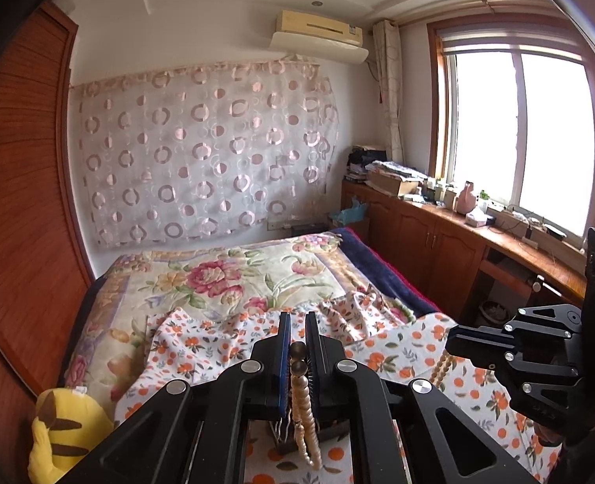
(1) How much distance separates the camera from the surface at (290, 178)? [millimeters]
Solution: 2111
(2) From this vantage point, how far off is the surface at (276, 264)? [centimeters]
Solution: 121.6
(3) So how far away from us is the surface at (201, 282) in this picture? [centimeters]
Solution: 105.6
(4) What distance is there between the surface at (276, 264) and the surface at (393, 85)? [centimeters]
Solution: 188.8
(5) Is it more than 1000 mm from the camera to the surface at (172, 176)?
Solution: yes
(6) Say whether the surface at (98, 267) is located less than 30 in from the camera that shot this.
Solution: no
